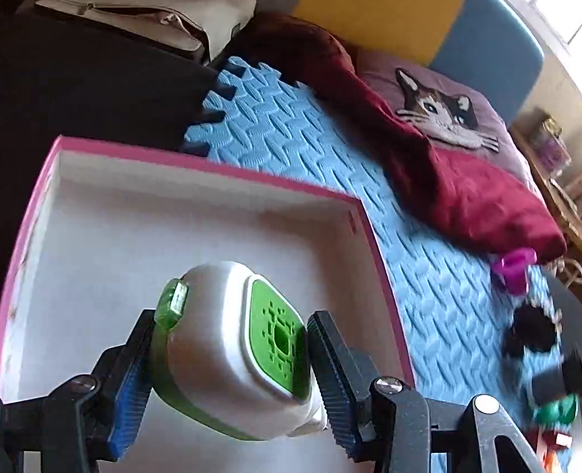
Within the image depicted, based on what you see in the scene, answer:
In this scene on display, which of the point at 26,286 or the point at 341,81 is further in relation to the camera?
the point at 341,81

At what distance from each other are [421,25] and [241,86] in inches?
27.97

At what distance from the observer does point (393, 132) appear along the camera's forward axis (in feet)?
1.11

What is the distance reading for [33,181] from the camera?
0.17 meters

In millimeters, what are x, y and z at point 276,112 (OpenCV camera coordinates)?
(-10, -112, 299)

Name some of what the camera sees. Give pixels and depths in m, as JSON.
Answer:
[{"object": "pink-rimmed box", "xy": [192, 166], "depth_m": 0.177}]

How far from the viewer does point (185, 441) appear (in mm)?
125

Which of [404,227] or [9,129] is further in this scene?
[404,227]

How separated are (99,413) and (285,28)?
2.015 ft

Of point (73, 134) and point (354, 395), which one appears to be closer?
point (354, 395)

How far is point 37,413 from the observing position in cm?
5.8

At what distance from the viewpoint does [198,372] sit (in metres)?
0.08

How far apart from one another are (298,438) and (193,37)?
429mm

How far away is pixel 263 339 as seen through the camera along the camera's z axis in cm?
9.8

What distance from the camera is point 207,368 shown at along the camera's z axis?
0.08 m

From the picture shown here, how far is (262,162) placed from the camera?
0.25m

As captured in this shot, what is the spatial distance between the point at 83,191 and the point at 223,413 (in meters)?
0.14

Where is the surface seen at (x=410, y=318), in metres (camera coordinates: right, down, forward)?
(0.089, 0.060, 0.238)
